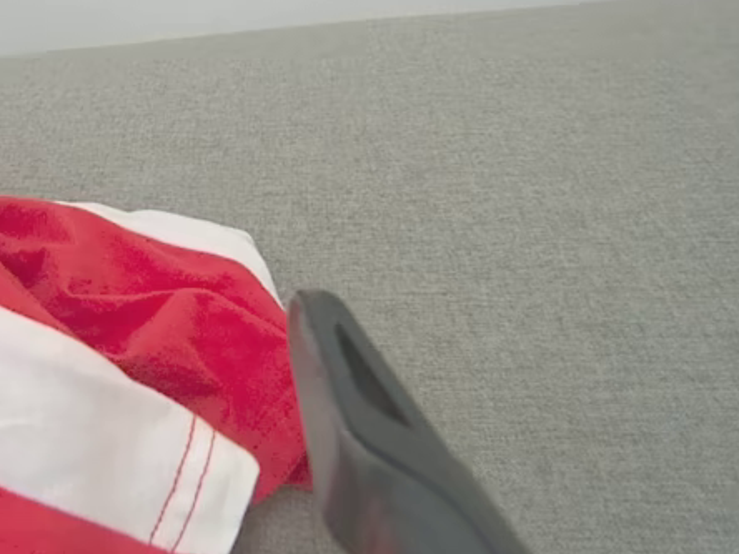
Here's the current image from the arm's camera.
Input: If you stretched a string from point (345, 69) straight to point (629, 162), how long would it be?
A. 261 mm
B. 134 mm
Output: B.
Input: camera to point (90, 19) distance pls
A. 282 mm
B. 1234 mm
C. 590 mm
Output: C.
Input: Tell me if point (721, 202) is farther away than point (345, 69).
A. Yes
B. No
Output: B.
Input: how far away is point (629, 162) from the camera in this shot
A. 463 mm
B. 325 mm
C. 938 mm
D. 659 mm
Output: B.
